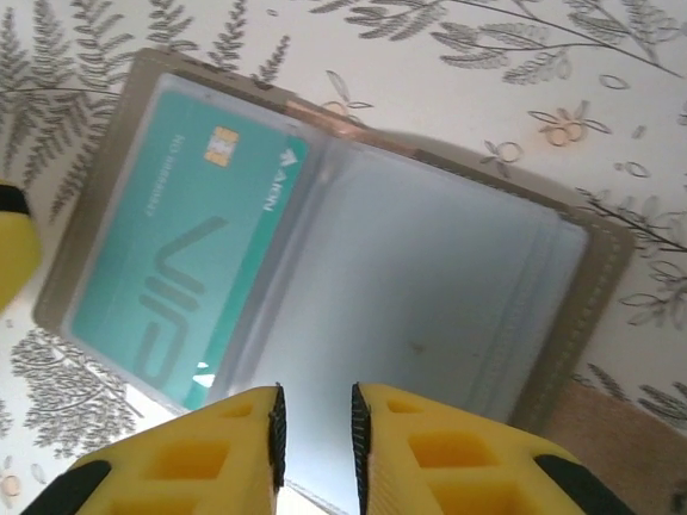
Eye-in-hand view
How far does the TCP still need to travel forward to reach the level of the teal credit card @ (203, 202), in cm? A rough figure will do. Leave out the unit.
6
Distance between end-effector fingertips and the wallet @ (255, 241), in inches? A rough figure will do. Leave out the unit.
2
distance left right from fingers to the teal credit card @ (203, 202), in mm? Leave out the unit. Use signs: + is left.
34
